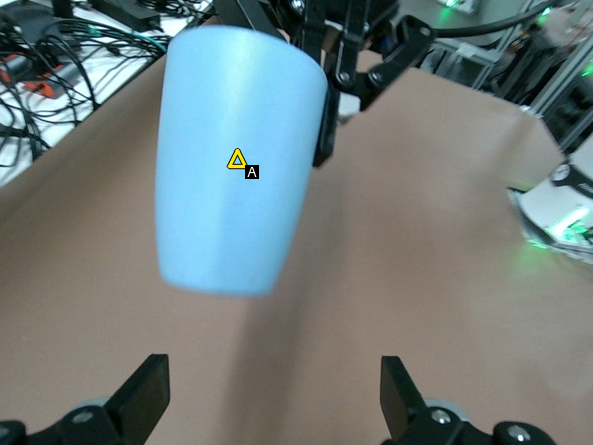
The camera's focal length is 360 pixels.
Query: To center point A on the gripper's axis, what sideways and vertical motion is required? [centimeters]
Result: left 1.3, up 9.0
